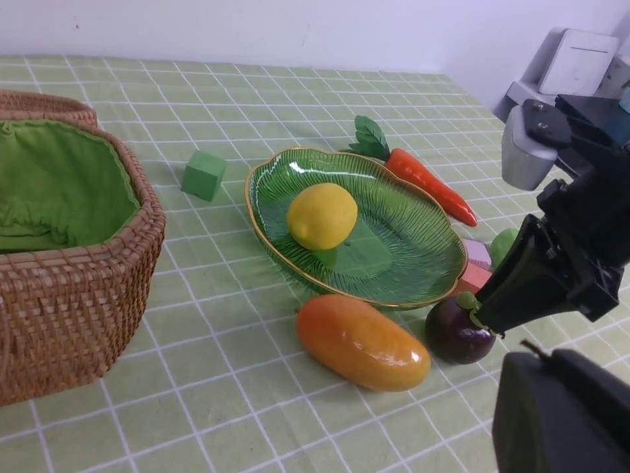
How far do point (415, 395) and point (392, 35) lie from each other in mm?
689

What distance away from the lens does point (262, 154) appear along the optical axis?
0.769m

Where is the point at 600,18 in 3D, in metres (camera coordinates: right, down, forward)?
(0.602, -0.459, 1.266)

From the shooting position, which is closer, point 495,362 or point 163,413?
point 163,413

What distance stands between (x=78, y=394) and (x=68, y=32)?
0.505 meters

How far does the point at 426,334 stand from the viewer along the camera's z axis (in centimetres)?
55.7

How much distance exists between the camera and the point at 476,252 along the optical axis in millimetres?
639

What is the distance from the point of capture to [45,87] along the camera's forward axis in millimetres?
705

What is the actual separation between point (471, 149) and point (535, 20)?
376mm

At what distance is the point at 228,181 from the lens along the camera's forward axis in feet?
2.271

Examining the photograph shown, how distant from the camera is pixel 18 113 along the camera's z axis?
0.433 m

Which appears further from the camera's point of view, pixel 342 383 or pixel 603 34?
pixel 603 34

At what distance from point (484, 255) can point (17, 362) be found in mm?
461

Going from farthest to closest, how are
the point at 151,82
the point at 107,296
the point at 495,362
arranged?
1. the point at 151,82
2. the point at 495,362
3. the point at 107,296

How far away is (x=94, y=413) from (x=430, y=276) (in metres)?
0.343

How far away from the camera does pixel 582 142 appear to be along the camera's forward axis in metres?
0.364

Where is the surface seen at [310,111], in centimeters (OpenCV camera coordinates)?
(-0.7, -19.3, 91.8)

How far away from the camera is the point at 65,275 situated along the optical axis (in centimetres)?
34.0

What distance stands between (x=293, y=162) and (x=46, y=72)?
32.4 cm

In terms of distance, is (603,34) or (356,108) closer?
(356,108)

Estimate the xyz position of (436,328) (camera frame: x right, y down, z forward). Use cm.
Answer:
(10.9, 8.3, 53.2)

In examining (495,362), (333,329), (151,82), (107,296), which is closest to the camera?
(107,296)

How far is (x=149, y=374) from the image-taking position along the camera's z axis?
0.455 m
